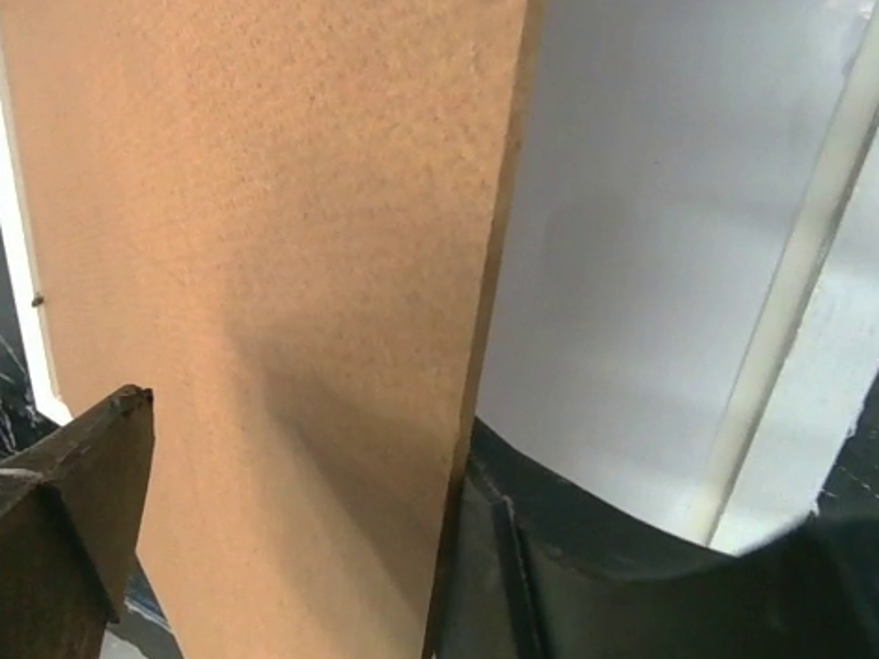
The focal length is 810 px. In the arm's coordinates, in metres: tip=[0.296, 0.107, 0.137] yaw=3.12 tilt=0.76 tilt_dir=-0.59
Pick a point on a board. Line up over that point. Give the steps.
Board: at (269, 8)
Going straight down, the gripper lands at: (286, 395)
Error right in the image ≈ -0.003 m
Error up in the image ≈ 0.068 m
Image right, in the arm's axes = (cos(yaw), sin(yaw)) = (cos(3.12), sin(3.12)) = (-1.000, 0.022)
Image up, in the arm's axes = (-sin(yaw), cos(yaw)) = (-0.022, -1.000)
Move = error right · image right + error up · image up = -0.003 · (-1.000, 0.022) + 0.068 · (-0.022, -1.000) = (0.002, -0.068) m
New position = tip + move = (0.296, 0.107) + (0.002, -0.068) = (0.298, 0.039) m
Length of the move = √(0.002² + (-0.068)²) = 0.068 m
Lined up to begin with (within 0.02 m)? 0.068 ≥ 0.02, so no
